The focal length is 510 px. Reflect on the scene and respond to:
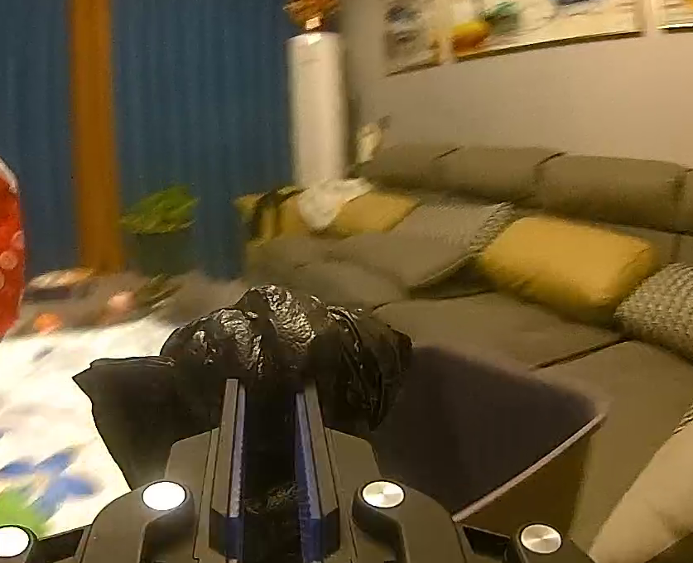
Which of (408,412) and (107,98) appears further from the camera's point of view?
(107,98)

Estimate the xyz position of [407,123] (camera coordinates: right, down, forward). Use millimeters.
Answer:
(395, -962, 3043)

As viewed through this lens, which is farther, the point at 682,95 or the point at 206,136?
the point at 206,136

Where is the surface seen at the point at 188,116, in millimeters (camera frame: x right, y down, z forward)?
(-1037, -1114, 3193)

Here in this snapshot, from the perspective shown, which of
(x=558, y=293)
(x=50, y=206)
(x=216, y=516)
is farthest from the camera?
(x=50, y=206)

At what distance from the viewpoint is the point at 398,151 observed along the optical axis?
9.665ft

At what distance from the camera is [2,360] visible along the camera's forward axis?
1.788ft

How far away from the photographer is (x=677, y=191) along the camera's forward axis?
1.404m

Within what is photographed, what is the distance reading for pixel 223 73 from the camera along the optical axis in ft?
10.643

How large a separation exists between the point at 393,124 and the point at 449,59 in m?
0.685

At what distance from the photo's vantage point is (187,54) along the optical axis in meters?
3.104

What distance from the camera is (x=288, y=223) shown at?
9.500ft

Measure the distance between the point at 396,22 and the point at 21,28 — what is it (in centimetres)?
243.6

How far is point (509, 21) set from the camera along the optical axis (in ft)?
7.049

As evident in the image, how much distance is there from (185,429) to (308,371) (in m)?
0.035

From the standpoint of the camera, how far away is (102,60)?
9.324 ft

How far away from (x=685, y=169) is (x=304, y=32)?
2.858 meters

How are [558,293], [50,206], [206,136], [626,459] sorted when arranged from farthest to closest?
[206,136], [50,206], [558,293], [626,459]

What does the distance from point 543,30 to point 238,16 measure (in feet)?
7.140

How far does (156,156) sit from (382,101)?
1.536m

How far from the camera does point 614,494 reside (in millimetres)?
660

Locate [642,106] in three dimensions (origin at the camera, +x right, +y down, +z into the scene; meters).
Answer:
(1.155, -0.647, 1.643)

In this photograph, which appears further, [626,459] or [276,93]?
[276,93]
